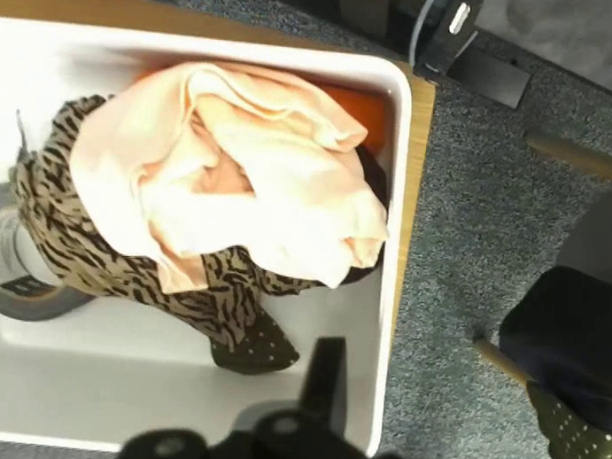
[request] Quick check: is the peach cloth at pixel (x=214, y=159) more than 0.17 meters wide?
[reply] No
[request] Looking from the white bin at pixel (x=96, y=376) in the image, is the peach cloth at pixel (x=214, y=159) up or down?
[reply] Up
[request] With the grey tape roll as the goal, is the required motion of the peach cloth at pixel (x=214, y=159) to the left or to the right in the image?
[reply] Left
[request] Horizontally in the photo, is the path from the white bin at pixel (x=96, y=376) to the peach cloth at pixel (x=214, y=159) to the right or to the left?
[reply] Right
